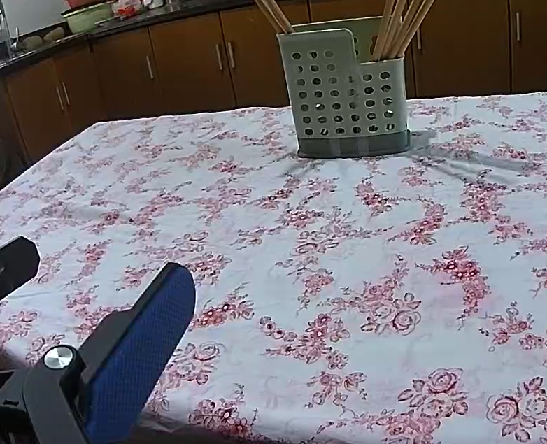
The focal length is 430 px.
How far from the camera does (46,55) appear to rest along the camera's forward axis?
1648 millimetres

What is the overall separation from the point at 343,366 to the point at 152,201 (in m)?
0.31

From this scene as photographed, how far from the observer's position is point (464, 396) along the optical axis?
8.07 inches

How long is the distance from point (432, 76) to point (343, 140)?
1.24 metres

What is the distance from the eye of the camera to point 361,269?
0.31m

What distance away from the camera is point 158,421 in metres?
0.25

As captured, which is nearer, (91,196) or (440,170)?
(440,170)

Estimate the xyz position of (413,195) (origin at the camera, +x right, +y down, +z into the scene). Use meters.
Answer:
(0.127, -0.023, 0.378)

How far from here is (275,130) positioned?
1.924ft

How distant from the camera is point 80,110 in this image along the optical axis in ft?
6.22

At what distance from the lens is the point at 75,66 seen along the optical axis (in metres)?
1.82

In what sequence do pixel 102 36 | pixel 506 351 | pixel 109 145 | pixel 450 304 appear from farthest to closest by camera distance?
pixel 102 36
pixel 109 145
pixel 450 304
pixel 506 351

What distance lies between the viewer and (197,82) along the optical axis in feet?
5.97

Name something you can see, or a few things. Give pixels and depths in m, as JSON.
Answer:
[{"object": "flowered cloth", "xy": [446, 245], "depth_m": 0.310}]

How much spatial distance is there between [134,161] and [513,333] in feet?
1.70

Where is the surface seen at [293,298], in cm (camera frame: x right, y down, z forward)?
(1.3, 5.5, 30.4)

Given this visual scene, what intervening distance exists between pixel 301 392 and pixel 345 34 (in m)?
0.33

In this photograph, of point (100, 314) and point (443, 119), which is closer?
point (100, 314)
